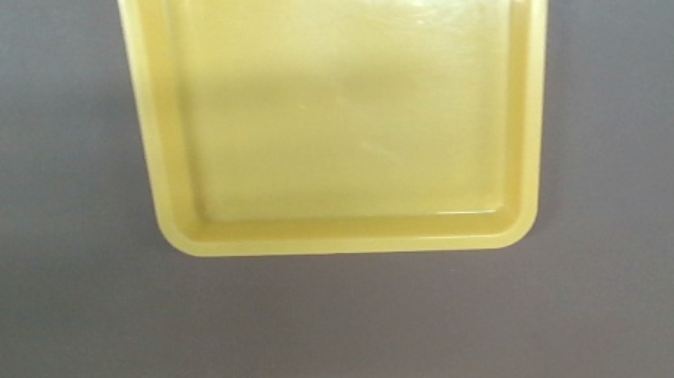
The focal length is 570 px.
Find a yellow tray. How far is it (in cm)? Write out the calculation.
Pixel: (339, 80)
Opposite edges: (135, 97), (542, 83)
Size in pixels = √((542 − 135)² + (97 − 83)²) = 407 px
Physical size ≈ 33.2 cm
Distance = focal length × physical size ÷ size in pixels = 570 × 33.2 ÷ 407 = 46.5 cm
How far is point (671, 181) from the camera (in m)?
0.506
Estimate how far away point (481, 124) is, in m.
0.494
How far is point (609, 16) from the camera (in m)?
0.462
